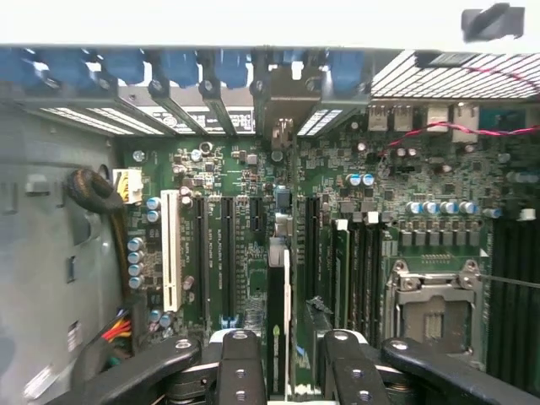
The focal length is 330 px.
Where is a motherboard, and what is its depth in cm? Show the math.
Pixel: (381, 215)
Opposite edges: (131, 279), (492, 231)
Size in the image = √((492 - 131)² + (279 - 231)²) = 364 px
Actual size ≈ 27.1 cm
Distance = focal length · actual size / size in the image = 330 · 27.1 / 364 = 24.6 cm
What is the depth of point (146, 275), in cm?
24.4
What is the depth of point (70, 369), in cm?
18.4
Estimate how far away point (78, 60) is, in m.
0.12
